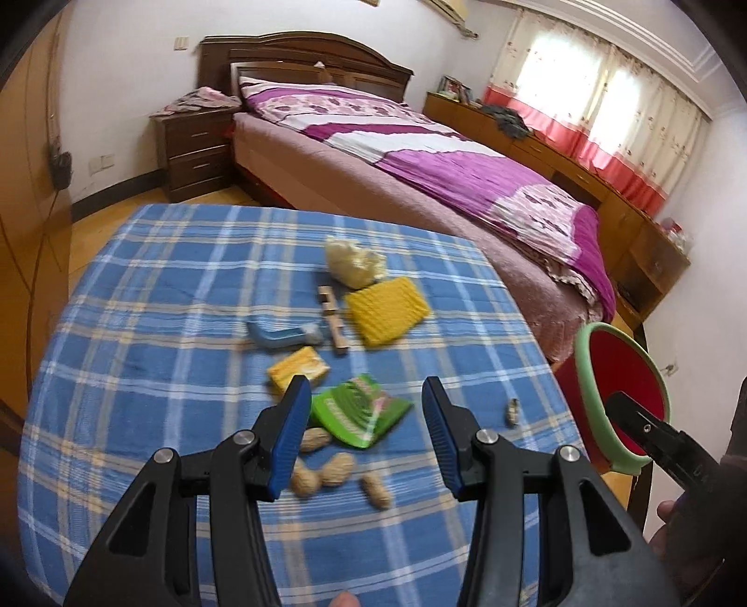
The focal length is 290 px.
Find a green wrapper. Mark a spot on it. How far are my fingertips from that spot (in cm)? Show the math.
Where the fingertips would meet: pixel (369, 383), depth ≈ 13.1 cm
Green wrapper: pixel (358, 411), depth ≈ 20.9 cm
Forward = object depth - fingertip depth = 20.9 - 13.1 = 7.8 cm
Right of the fingertips ≈ -0.8 cm
Down from the fingertips ≈ 4.3 cm
Distance = √(forward² + right² + down²) = √(7.8² + (-0.8)² + 4.3²) = 8.9 cm
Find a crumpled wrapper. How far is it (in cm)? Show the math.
Position in the image: (353, 262)
Opposite edges: (325, 254), (384, 279)
Size in pixels = √((384 - 325)² + (279 - 254)²) = 64 px
Physical size ≈ 6.8 cm
Depth = focal length · physical size / size in pixels = 290 · 6.8 / 64 = 30.8 cm
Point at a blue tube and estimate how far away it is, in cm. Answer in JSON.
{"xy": [286, 335], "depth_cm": 23.4}
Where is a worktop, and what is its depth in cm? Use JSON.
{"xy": [154, 299], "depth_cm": 22.8}
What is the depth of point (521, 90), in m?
2.225
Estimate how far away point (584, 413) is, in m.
0.265
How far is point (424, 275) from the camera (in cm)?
36.2
